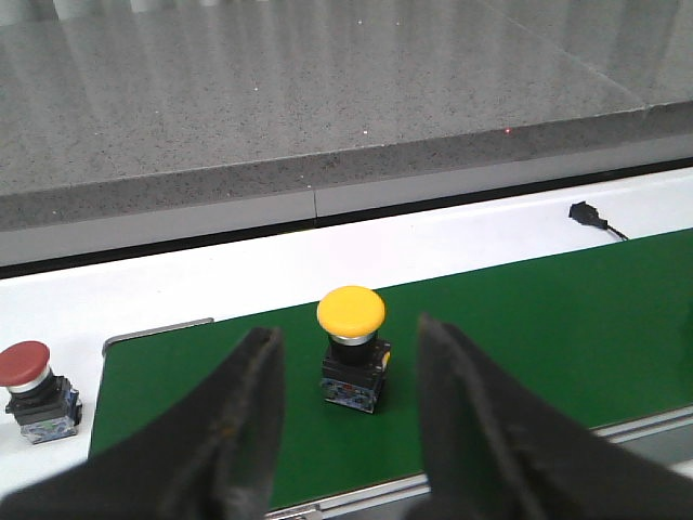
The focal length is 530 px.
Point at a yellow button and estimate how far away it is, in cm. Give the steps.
Location: (352, 311)
Opposite edges: (317, 312), (384, 312)
Span in the image = 384 - 317 = 67 px
Physical span: about 3.8 cm
Depth = focal length * physical span / span in the image = 530 * 3.8 / 67 = 30.1 cm
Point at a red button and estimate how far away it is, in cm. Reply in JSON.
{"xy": [25, 360], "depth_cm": 37.3}
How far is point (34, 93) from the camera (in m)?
0.70
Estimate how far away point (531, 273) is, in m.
0.42
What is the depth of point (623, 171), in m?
0.66
